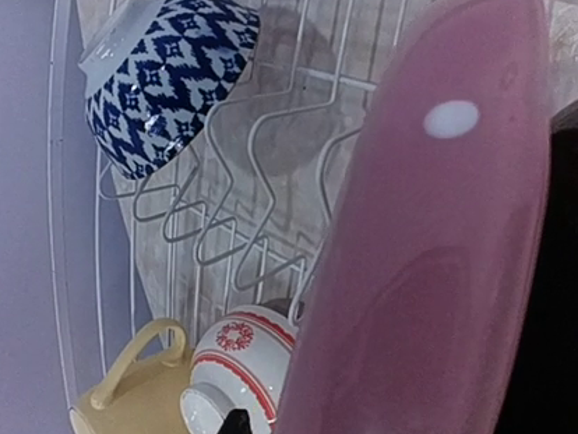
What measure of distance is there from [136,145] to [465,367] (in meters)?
0.19

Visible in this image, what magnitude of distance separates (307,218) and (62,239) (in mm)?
295

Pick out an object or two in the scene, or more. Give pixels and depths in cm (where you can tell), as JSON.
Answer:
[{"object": "blue-and-white patterned bowl", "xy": [168, 78], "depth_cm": 20.8}, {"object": "yellow mug", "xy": [133, 406], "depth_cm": 31.7}, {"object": "pink polka-dot plate", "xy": [426, 267]}, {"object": "red-and-white cup", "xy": [231, 371], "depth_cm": 27.4}]

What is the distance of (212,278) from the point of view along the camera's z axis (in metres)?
0.39

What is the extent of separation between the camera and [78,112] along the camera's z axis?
506mm

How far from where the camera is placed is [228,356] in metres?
0.28

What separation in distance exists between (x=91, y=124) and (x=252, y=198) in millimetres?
131

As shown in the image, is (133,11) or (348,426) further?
(133,11)

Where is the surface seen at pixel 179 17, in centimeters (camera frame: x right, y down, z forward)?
(-5.1, -9.2, 21.3)

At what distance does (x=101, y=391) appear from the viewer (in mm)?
313

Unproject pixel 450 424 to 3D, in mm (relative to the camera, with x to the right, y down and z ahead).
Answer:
(23, 30, 64)

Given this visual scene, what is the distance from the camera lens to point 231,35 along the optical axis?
8.63 inches

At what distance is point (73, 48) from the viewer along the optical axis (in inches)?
19.94

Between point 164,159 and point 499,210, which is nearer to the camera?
point 499,210

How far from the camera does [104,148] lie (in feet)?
0.79

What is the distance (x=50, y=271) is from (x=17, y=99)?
189 millimetres

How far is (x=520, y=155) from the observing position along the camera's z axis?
0.236 feet
